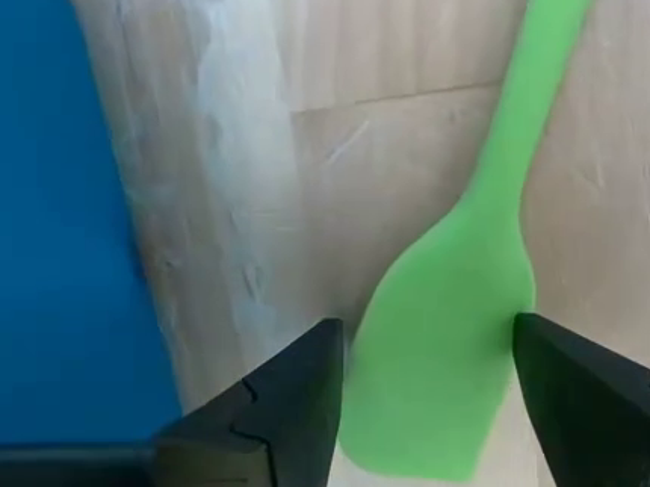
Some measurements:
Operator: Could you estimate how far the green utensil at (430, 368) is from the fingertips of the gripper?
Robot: The green utensil at (430, 368) is 0.3 in away.
